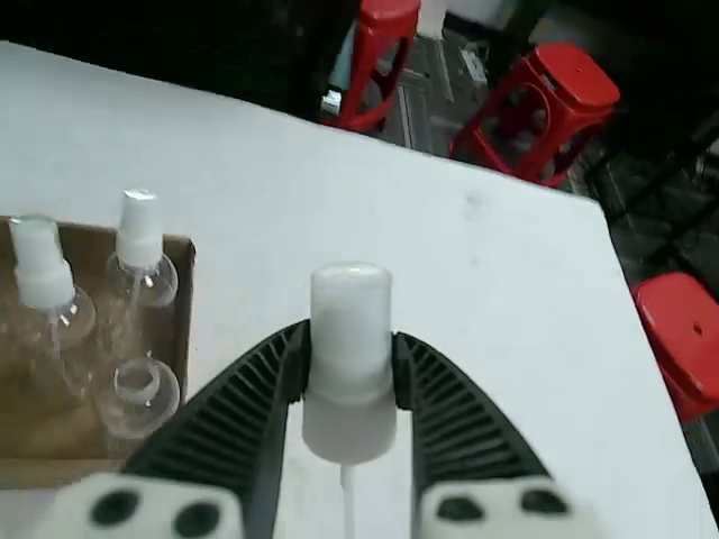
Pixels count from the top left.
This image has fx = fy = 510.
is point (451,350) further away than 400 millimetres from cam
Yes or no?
yes
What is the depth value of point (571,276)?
Maybe 61.1 centimetres.
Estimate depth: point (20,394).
Looks like 33.6 centimetres.
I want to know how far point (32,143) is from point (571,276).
Roughly 57.9 centimetres.
